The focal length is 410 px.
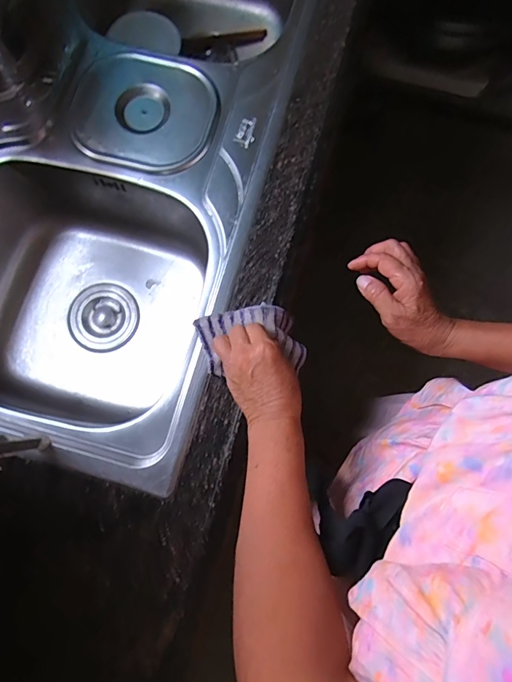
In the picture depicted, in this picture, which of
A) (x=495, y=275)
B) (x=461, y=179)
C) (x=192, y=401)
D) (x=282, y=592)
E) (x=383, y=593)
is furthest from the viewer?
(x=461, y=179)

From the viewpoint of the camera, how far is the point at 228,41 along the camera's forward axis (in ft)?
2.376

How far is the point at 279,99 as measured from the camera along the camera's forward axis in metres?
0.529

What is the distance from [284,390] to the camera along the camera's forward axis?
0.387 m

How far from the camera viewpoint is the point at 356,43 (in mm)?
1256

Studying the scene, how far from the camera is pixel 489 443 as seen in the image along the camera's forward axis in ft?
0.829

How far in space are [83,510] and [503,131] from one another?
164.0 centimetres

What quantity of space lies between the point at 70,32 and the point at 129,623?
28.93 inches

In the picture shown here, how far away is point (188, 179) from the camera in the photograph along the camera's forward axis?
530mm

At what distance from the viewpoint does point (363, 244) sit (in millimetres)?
1332

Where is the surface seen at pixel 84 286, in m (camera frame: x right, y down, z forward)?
(-0.283, -0.089, 0.670)

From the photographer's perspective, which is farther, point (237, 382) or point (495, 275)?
point (495, 275)

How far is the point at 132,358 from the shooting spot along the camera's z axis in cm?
64.9

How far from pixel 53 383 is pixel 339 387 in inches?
24.17

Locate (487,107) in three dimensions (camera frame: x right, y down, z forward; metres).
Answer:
(0.764, -0.771, 1.344)

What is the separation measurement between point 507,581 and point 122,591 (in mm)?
376

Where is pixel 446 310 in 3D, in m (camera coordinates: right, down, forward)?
(0.591, -0.094, 1.267)

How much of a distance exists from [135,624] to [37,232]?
54.3cm

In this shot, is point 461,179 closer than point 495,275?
No

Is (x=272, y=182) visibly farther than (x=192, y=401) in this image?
Yes

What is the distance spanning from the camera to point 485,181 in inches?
55.80

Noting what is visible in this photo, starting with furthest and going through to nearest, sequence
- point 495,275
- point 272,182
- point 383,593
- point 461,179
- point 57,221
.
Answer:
point 461,179, point 495,275, point 57,221, point 272,182, point 383,593

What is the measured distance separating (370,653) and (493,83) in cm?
159.3
